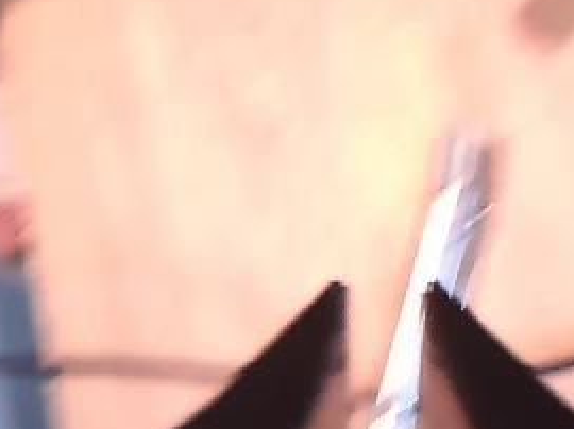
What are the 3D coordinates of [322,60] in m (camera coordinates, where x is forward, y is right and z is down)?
(0.356, 0.013, -0.057)

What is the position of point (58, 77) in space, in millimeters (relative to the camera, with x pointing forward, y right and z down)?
(405, -94, -57)

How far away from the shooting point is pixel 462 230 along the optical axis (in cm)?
32.8

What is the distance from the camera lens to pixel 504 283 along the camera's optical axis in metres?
0.320

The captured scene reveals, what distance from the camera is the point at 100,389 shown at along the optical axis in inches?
14.96

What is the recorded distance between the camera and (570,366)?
30.9cm

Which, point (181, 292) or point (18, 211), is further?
point (18, 211)

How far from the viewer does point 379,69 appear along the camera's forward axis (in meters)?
0.347

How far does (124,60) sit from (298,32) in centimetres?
7.6

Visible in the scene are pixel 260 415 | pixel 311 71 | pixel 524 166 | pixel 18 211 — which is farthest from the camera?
pixel 18 211

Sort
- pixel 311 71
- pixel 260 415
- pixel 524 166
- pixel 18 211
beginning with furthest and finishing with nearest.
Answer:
1. pixel 18 211
2. pixel 311 71
3. pixel 524 166
4. pixel 260 415

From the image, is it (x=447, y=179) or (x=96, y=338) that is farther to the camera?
(x=96, y=338)

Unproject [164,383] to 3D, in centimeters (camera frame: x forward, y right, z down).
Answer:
(36.9, -4.4, 6.1)

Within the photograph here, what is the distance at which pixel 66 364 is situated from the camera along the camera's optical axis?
0.387 meters

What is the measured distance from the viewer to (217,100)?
373 millimetres

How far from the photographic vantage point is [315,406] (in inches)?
3.88

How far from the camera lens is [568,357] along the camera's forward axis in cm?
31.0

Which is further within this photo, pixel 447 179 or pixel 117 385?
pixel 117 385

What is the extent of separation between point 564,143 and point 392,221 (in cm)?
6.5

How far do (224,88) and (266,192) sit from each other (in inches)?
1.79

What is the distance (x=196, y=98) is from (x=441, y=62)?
9.8 centimetres

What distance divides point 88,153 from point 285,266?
0.099 metres

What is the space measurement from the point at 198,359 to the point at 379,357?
0.227 ft
